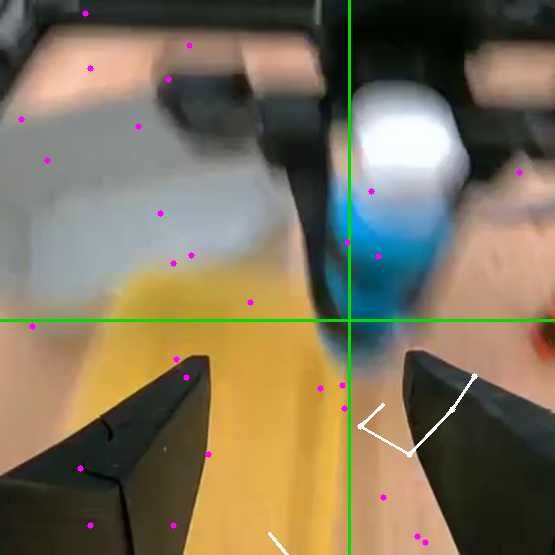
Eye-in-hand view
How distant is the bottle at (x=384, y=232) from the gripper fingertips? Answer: 2.1 in
